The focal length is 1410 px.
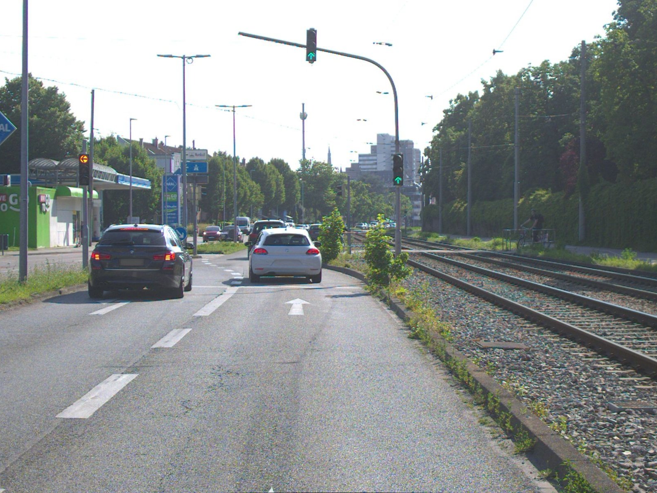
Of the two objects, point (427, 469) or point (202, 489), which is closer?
point (202, 489)

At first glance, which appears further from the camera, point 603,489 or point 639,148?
point 639,148

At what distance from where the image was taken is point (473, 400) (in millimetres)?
12740

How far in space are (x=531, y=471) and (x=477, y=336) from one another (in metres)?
9.94

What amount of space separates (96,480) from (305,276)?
25612mm

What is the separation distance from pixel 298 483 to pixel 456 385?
5.66 m

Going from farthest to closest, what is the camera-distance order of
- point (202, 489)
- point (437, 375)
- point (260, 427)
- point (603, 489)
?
point (437, 375), point (260, 427), point (202, 489), point (603, 489)

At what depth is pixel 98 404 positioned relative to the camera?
1222 cm

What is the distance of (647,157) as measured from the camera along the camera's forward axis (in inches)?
2489

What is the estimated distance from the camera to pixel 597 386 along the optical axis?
13.8 meters

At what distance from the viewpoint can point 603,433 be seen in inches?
406

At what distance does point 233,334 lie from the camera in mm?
20074

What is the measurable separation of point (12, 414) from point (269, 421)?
2217 millimetres

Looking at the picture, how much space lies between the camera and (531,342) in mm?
18757

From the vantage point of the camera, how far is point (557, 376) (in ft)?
47.0

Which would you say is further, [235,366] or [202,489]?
[235,366]

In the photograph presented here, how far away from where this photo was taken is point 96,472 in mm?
8961

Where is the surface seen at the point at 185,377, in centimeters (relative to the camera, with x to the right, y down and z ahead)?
(-147, 134, 1446)

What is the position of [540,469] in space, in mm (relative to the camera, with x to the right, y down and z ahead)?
(1383, 1448, 9189)

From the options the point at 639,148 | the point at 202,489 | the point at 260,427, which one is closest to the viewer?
the point at 202,489

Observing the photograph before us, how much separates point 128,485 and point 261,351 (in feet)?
29.2

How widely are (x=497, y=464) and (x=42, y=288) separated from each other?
20.8 meters

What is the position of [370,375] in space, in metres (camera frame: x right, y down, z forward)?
(0.44, 1.35, 14.86)
